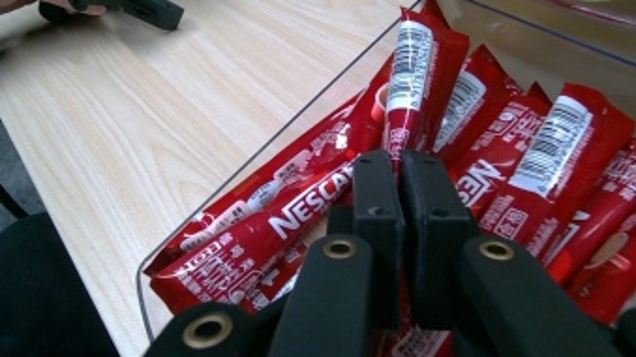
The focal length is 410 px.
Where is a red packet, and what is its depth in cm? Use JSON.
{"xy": [584, 130], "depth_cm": 12.3}
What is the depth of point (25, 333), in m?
0.270
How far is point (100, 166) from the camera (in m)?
0.255
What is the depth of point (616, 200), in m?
0.124
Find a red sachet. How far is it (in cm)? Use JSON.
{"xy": [606, 280], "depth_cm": 10.0}
